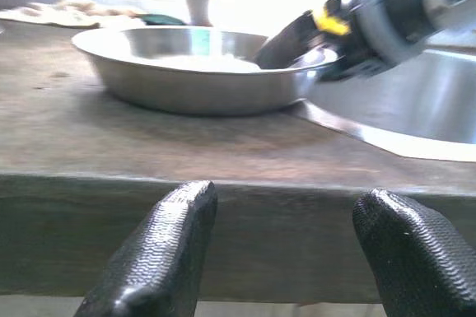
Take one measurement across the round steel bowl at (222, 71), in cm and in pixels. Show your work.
True span ≈ 14.2 cm
Edges: (92, 63), (317, 78)
Span in the image = √((317 − 92)² + (78 − 63)²) = 225 px
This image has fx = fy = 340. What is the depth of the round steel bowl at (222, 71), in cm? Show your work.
Depth = focal length × true span / span in the image = 340 × 14.2 / 225 = 21.5 cm
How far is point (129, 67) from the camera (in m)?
0.183
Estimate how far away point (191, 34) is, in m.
0.310
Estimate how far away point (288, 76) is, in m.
0.195
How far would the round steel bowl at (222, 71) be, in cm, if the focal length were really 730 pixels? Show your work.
Depth = focal length × true span / span in the image = 730 × 14.2 / 225 = 46.1 cm
